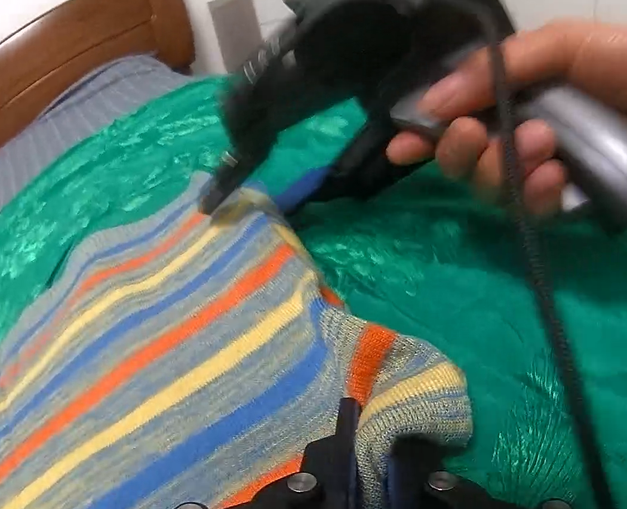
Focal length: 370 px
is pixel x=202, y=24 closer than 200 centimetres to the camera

Yep

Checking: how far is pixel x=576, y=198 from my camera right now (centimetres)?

About 10.7 centimetres

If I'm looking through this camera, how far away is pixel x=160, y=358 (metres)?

About 0.138 metres

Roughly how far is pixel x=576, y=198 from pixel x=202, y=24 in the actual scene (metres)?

About 1.897 metres

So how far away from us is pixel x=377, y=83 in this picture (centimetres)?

About 15.3 centimetres

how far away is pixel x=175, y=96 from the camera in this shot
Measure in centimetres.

About 67.7 centimetres

